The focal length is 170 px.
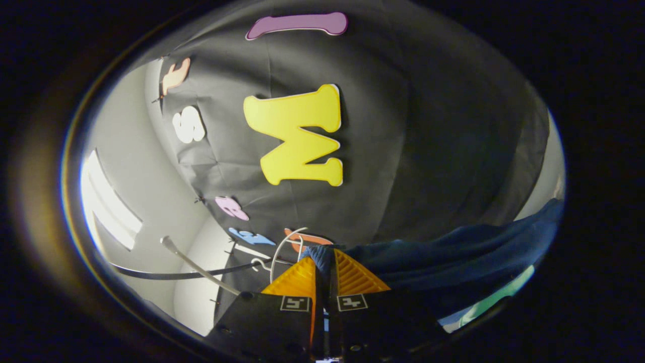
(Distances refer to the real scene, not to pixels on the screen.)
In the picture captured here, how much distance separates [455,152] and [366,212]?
15.25 inches

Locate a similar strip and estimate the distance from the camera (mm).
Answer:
[253, 251], 1187 mm

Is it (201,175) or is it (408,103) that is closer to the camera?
(408,103)

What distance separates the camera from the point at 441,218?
1.663ft

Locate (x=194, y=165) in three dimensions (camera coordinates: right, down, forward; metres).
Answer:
(-0.722, -0.128, 0.690)

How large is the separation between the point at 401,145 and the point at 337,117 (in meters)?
0.185

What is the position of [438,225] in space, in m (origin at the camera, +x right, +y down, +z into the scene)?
(0.464, 0.182, 0.524)

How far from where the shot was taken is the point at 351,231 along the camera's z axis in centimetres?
65.1

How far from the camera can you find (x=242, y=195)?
0.708 meters

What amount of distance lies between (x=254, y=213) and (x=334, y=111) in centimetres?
65.8

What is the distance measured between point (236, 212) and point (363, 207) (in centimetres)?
69.4

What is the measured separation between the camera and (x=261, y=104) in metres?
0.387

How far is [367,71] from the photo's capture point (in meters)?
0.280

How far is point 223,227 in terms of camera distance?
3.362 ft

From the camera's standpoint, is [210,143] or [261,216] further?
[261,216]

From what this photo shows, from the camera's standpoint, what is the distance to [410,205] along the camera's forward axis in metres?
0.506

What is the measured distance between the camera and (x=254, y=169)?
0.571 m
